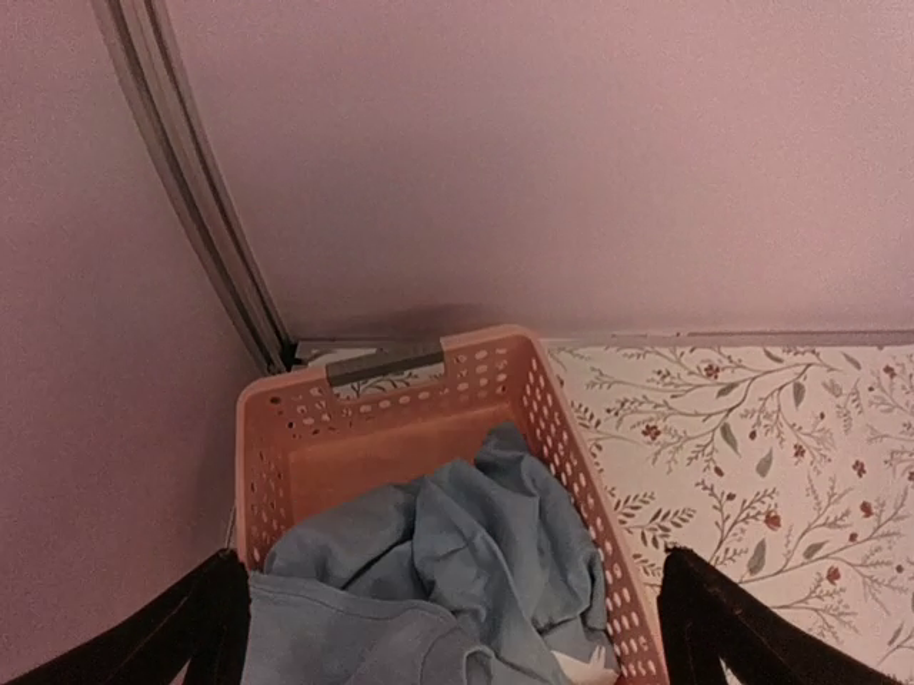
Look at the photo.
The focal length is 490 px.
If the camera rolled a full turn around its lens axis, which side of the image would the basket located at (316, 448) be on, left or right? Answer: Left
Which half of the picture would contain the part of the basket located at (316, 448), left or right, after a flip that keeps the left and right edges where they are? Answer: Left
